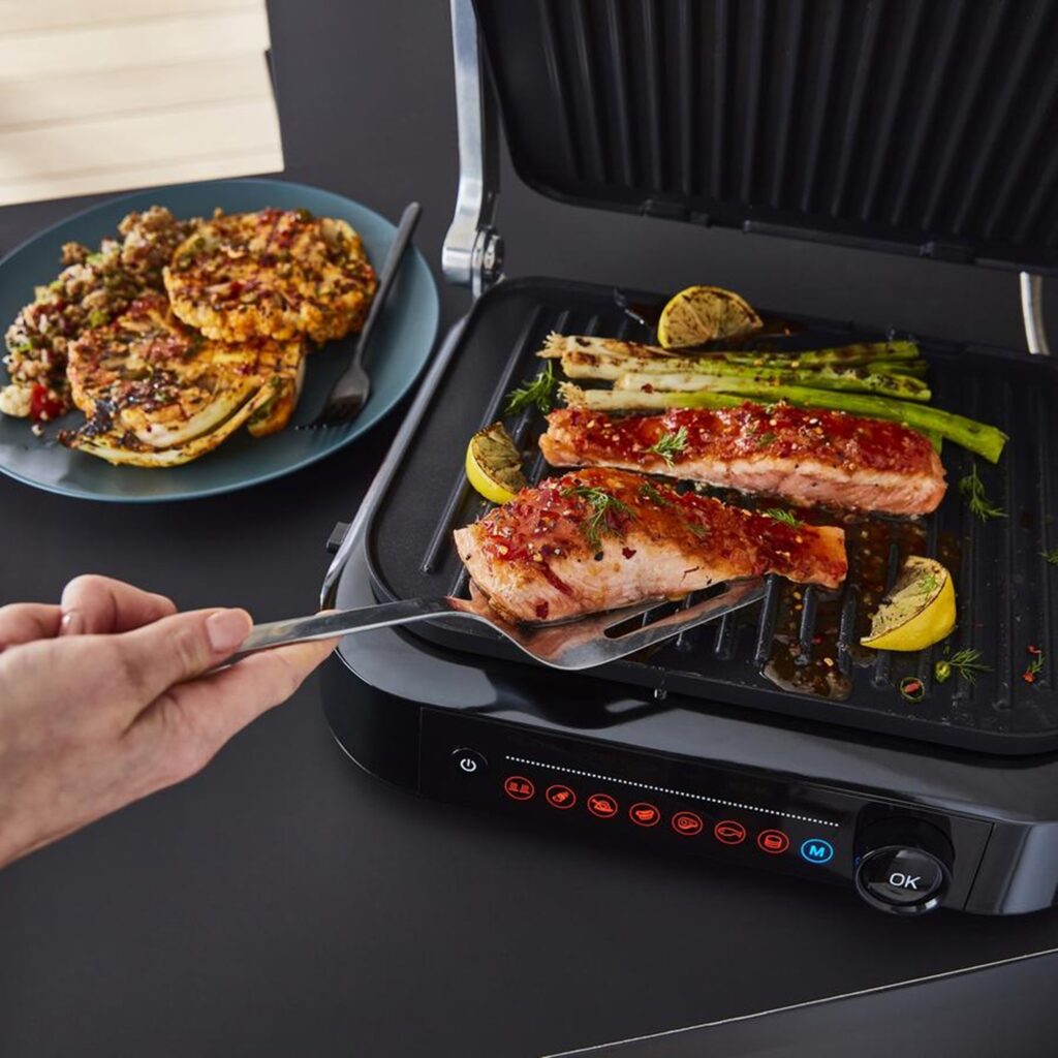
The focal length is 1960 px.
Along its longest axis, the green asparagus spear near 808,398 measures nineteen centimetres.
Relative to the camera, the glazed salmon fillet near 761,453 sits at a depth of eighty centimetres.
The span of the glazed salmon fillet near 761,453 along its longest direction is sixteen centimetres.
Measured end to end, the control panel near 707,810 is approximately twenty-two centimetres.
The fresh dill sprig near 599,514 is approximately two centimetres in width.
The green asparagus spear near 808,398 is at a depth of eighty-five centimetres.
